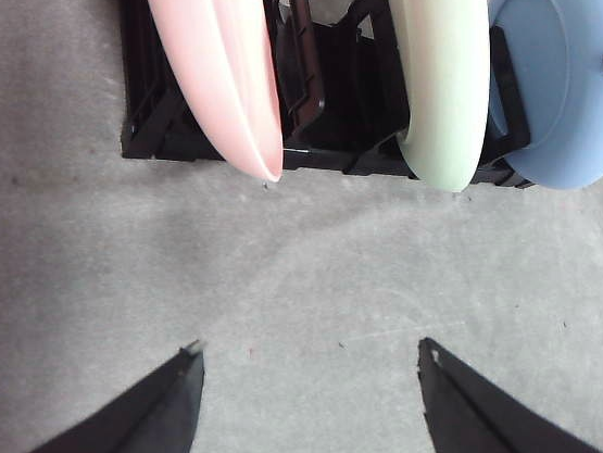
1. Depth reading at the bare table @ x=304, y=259, in millimetres?
336 millimetres.
2. Depth reading at the spot at x=222, y=285, in millimetres?
299 millimetres.
3. Depth reading at the spot at x=319, y=296, in millimetres?
334 millimetres.
4. Depth reading at the spot at x=191, y=431, in millimetres?
112 millimetres.
